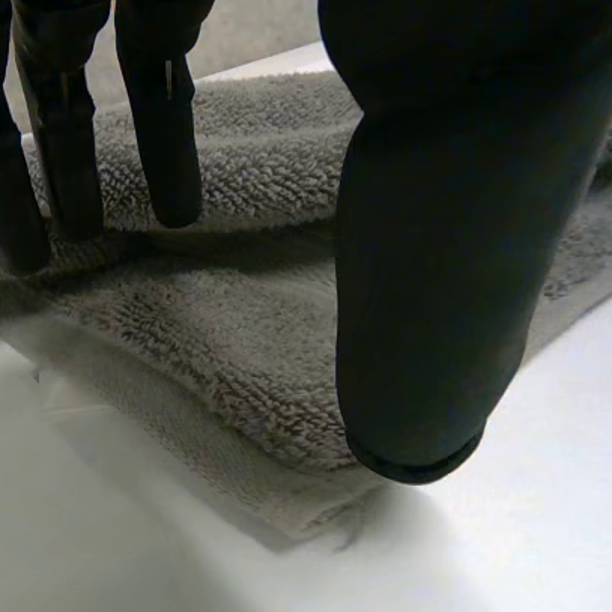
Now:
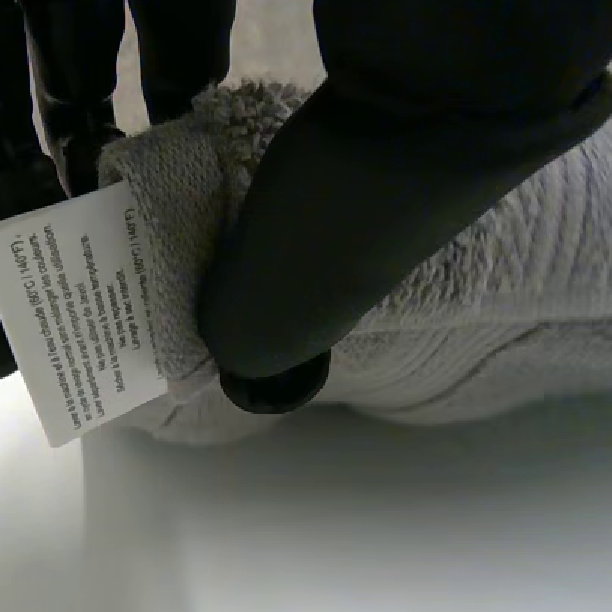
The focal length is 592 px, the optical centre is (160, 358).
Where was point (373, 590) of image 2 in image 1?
out of view
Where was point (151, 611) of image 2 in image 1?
out of view
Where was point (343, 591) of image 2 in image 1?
out of view
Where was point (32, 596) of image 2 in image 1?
out of view
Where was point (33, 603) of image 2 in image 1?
out of view
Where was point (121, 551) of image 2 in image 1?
out of view
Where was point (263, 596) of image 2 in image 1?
out of view
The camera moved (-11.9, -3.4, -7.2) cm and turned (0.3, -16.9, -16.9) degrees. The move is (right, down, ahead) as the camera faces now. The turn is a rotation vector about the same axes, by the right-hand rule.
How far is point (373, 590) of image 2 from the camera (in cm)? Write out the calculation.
In image 1: out of view, so can't triangulate
Depth by eye ≈ 27.6 cm
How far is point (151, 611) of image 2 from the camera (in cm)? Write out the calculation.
In image 1: out of view, so can't triangulate
Depth by eye ≈ 27.1 cm
